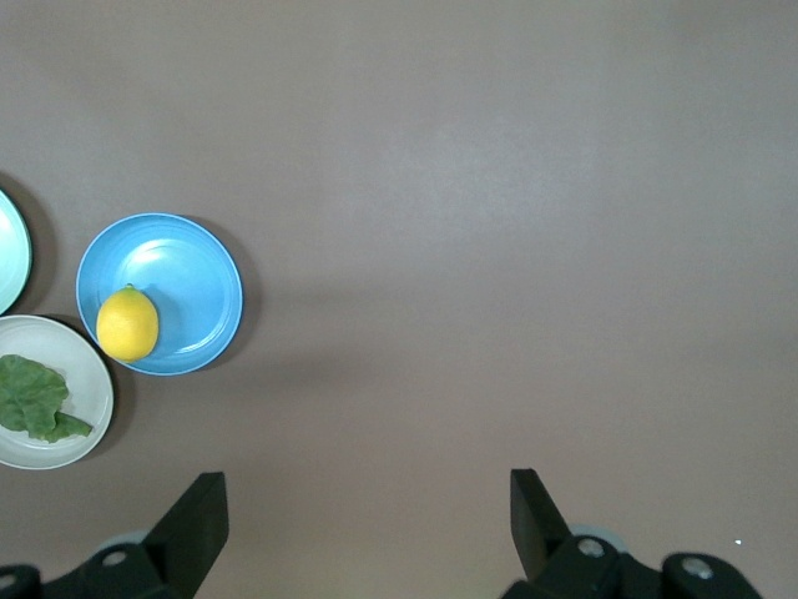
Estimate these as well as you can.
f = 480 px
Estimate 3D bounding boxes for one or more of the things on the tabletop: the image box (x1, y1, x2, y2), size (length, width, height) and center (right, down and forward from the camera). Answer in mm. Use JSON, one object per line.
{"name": "blue plate", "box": [76, 213, 243, 376], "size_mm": [199, 187, 24], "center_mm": [-293, -8, 602]}

